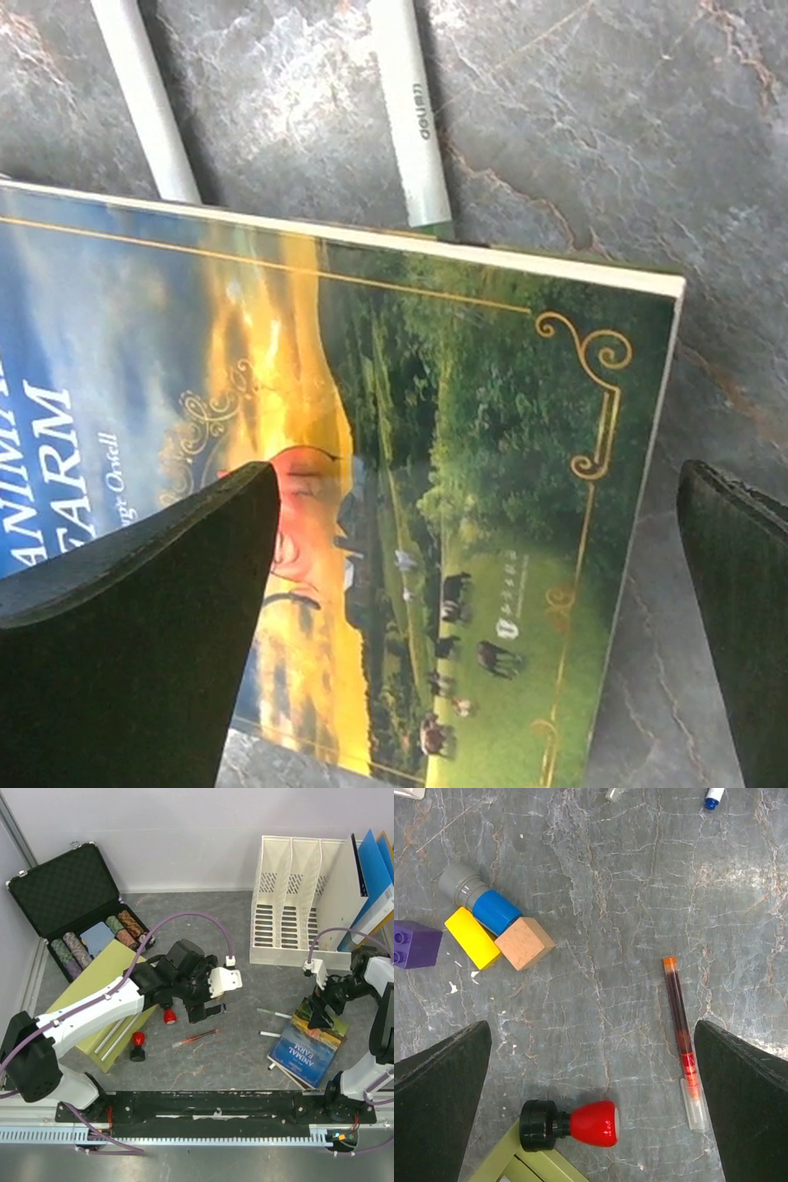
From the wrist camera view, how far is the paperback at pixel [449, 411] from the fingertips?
0.8 in
